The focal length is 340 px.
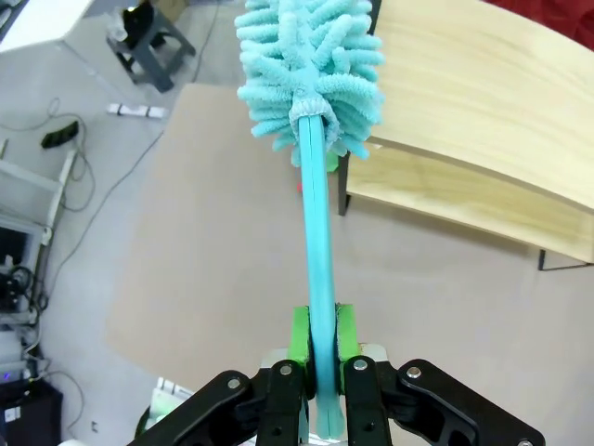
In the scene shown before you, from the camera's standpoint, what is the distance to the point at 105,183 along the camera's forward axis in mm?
1632

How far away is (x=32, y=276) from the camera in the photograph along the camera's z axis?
58.04 inches

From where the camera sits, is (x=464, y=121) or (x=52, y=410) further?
(x=52, y=410)

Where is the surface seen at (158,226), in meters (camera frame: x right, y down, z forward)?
(-0.280, -0.005, 0.622)

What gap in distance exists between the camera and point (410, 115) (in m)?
0.25

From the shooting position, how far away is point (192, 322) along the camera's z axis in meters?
0.58

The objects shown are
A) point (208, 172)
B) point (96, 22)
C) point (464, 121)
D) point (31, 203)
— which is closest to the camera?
point (464, 121)

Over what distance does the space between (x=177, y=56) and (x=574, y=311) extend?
6.790ft

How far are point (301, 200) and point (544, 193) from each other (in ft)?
1.38

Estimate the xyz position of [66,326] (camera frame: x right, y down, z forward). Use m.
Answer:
(-1.321, 0.548, 1.516)

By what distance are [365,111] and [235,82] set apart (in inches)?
69.08

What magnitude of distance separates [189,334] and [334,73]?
0.57m

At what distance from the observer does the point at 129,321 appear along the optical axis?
0.60 meters

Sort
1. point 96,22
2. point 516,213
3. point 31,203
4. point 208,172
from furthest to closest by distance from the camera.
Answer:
1. point 96,22
2. point 31,203
3. point 208,172
4. point 516,213

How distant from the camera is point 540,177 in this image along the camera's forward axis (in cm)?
22.5

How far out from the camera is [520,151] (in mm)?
230

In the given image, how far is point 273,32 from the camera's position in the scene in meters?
0.12

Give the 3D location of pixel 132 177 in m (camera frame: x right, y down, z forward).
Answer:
(-0.893, -0.274, 1.616)

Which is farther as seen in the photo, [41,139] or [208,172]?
[41,139]

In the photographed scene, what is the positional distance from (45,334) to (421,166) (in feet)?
7.01

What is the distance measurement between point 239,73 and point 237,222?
1379 mm

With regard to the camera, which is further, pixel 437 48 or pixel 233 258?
pixel 233 258

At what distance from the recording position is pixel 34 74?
1.93m
